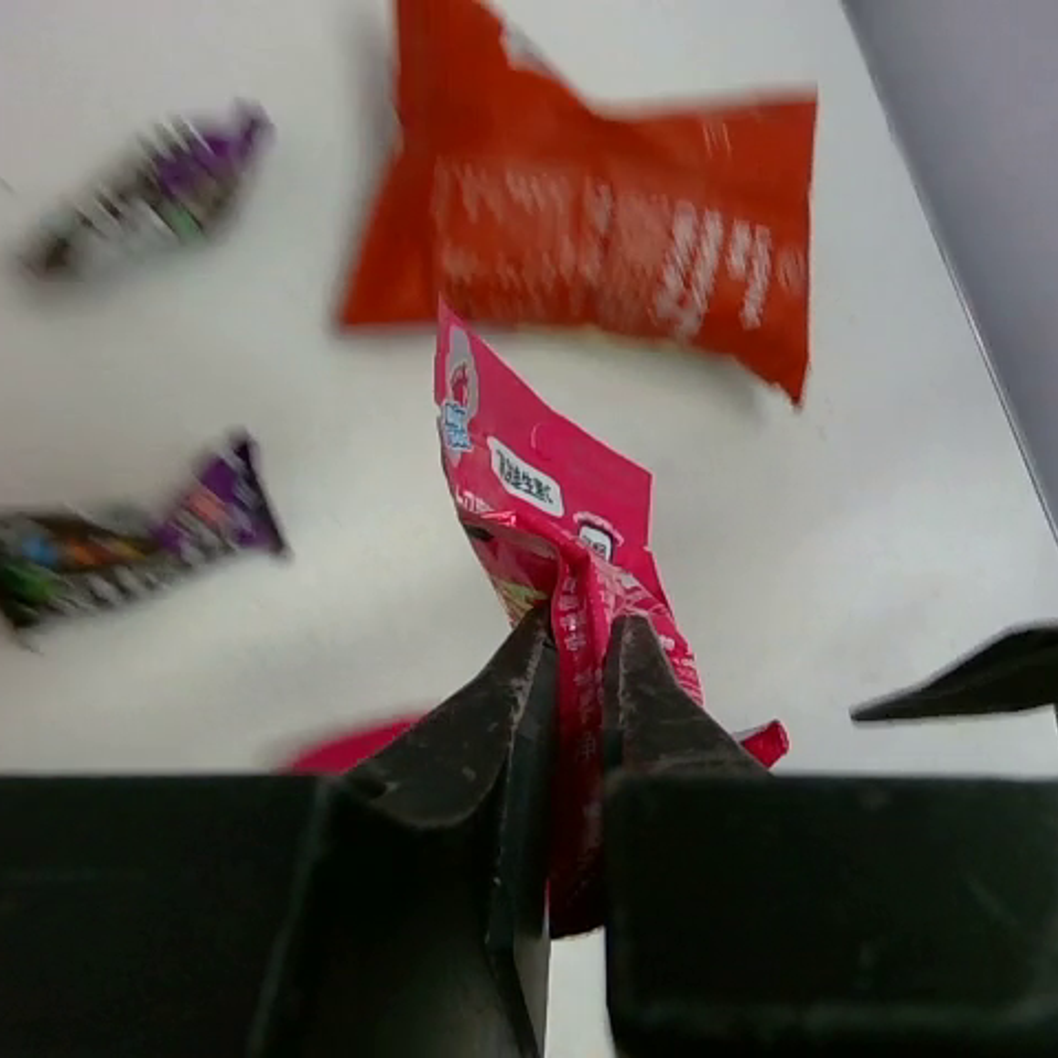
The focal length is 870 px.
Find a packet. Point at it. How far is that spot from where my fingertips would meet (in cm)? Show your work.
Where the fingertips would meet: at (591, 635), depth: about 14.9 cm
Packet: at (530, 208), depth: about 40.7 cm
Ahead = object depth - fingertip depth = 40.7 - 14.9 = 25.8 cm
Right of the fingertips: about -3.8 cm
Down from the fingertips: about -17.2 cm
Distance = sqrt(ahead^2 + right^2 + down^2) = sqrt(25.8^2 + (-3.8)^2 + (-17.2)^2) = 31.2 cm
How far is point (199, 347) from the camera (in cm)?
39.5
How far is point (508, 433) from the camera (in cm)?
16.0
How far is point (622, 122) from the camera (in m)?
0.414
